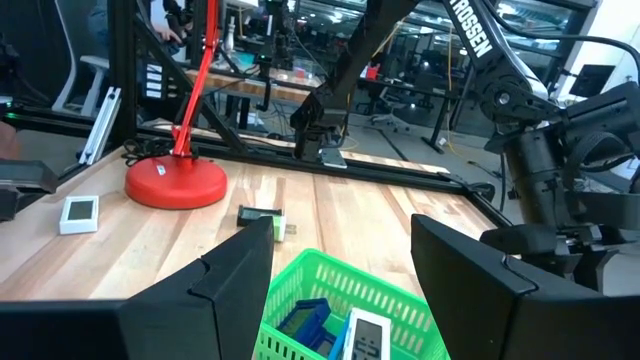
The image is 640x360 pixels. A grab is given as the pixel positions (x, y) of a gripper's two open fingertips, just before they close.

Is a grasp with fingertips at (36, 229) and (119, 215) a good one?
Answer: Yes

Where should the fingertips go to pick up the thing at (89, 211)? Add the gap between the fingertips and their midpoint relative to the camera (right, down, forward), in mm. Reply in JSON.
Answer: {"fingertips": [[51, 219], [108, 215]], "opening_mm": 57, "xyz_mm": [-291, 50, 395]}

